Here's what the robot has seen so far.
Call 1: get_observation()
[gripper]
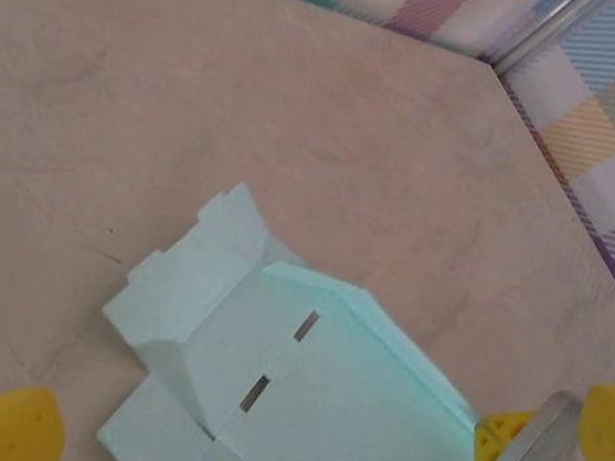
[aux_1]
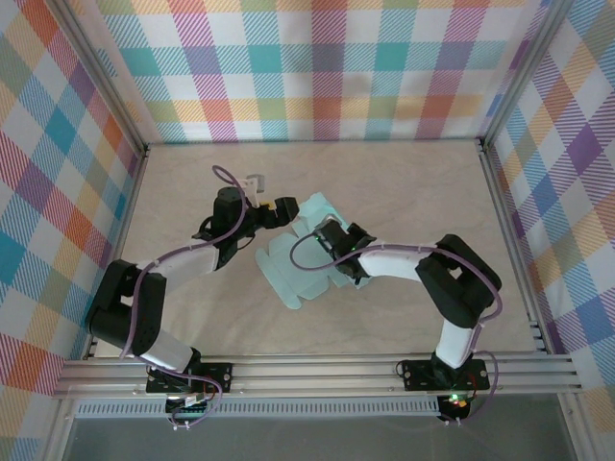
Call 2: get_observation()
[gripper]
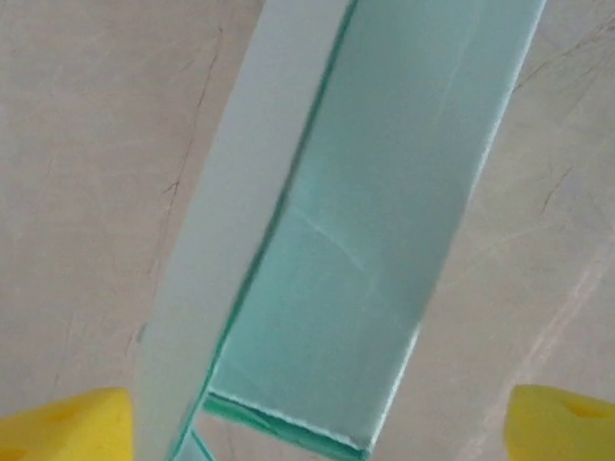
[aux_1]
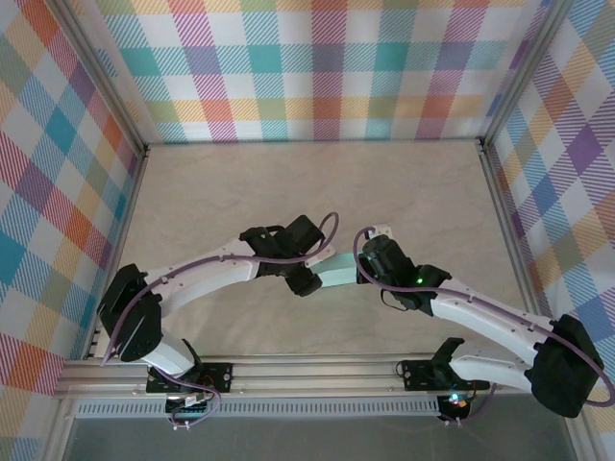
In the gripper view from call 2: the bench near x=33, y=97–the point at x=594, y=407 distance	8.4 inches.
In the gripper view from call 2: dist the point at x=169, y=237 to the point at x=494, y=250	4.8 inches.
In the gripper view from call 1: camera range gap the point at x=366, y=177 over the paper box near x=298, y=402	5.4 inches.
